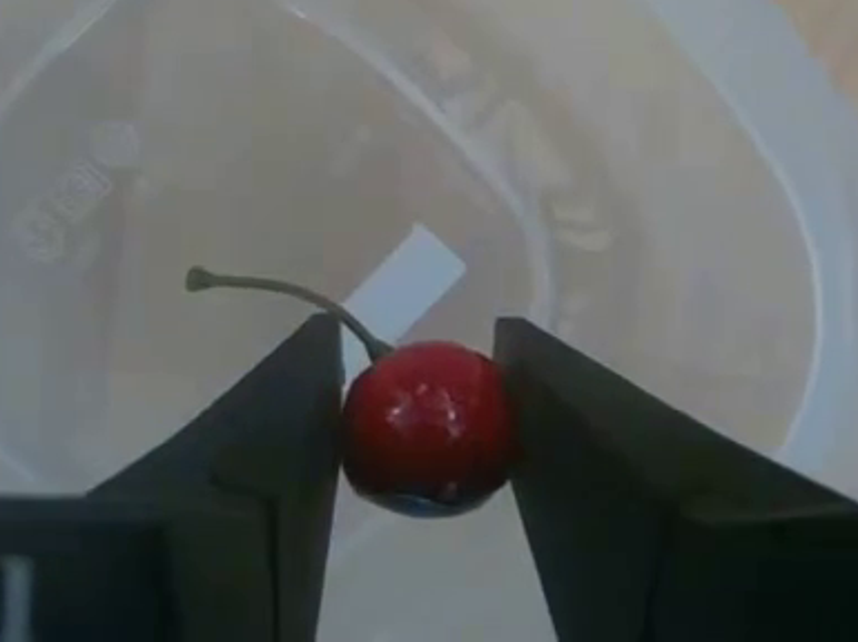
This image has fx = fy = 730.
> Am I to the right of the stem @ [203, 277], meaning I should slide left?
yes
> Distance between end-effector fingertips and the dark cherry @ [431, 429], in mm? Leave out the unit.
22
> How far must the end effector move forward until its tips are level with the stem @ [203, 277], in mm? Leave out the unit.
30
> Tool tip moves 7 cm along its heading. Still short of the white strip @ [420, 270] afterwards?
no
